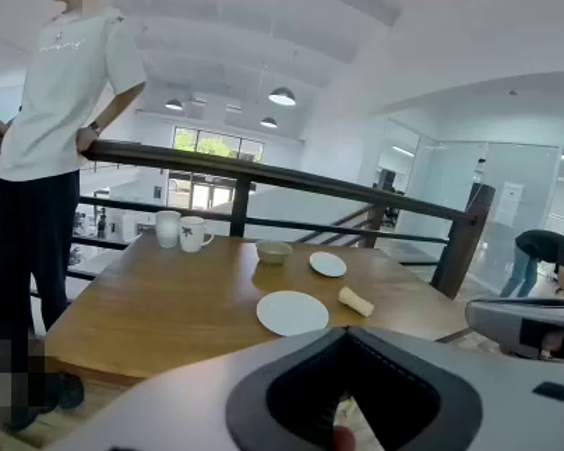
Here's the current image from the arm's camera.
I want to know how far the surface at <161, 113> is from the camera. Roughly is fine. 4.4 metres.
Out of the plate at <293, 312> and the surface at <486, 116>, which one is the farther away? The surface at <486, 116>.
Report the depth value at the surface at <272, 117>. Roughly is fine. 4.8 metres.
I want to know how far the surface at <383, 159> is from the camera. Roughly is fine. 3.6 metres.
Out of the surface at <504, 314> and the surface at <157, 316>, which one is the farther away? The surface at <157, 316>.
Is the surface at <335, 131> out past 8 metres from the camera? No.
